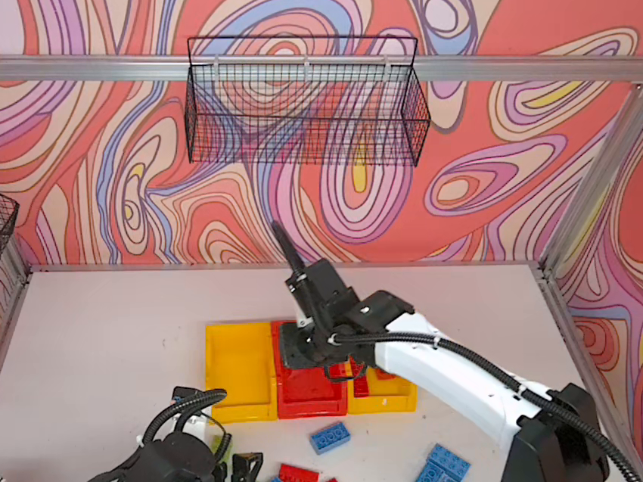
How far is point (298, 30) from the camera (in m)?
0.920
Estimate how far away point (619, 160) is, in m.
1.059
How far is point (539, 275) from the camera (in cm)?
126.9
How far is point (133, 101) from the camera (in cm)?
99.6
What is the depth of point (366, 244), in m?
1.253
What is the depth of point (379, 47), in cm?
93.8
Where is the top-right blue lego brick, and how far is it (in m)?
(443, 461), 0.926 m
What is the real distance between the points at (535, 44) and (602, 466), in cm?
73.7
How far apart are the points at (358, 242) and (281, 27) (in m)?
0.490
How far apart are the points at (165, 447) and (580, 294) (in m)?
1.033
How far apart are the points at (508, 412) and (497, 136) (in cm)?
73.4
